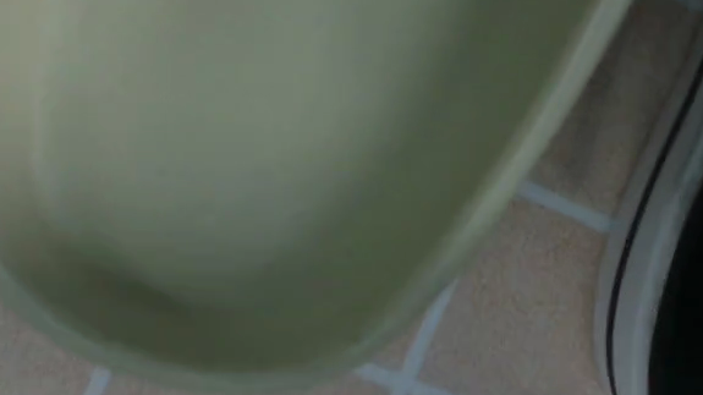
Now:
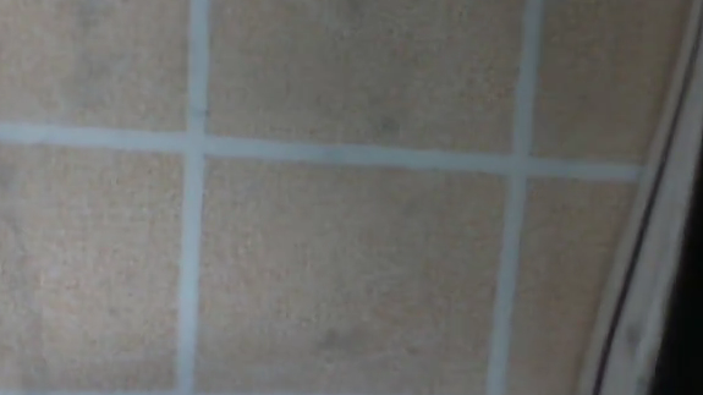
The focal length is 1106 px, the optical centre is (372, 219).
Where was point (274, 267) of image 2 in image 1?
out of view
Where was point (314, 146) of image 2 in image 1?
out of view
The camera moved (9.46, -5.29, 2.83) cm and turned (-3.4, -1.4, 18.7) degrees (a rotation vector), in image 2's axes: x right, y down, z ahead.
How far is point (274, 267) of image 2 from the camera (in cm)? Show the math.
Match in image 1: out of view, so can't triangulate
Estimated depth ≈ 17.0 cm
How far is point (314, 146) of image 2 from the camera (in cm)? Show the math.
Match in image 1: out of view, so can't triangulate
Estimated depth ≈ 16.7 cm
